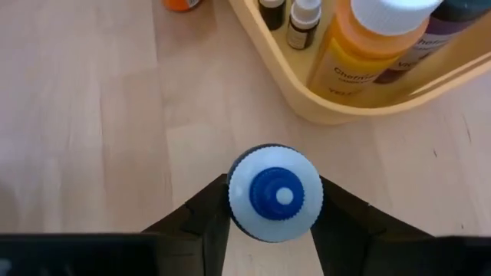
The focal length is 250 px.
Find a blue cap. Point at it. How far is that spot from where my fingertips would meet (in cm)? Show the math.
Where the fingertips would meet: at (270, 184), depth ~ 11.0 cm
Blue cap: at (277, 194), depth ~ 6.7 cm
Forward = object depth - fingertip depth = 6.7 - 11.0 = -4.3 cm
Right of the fingertips ~ -0.2 cm
Down from the fingertips ~ -0.5 cm
Straight-line distance = sqrt(forward**2 + right**2 + down**2) = sqrt((-4.3)**2 + (-0.2)**2 + (-0.5)**2) = 4.3 cm
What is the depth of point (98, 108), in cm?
18.0
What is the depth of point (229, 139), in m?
0.17
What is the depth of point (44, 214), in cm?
16.9
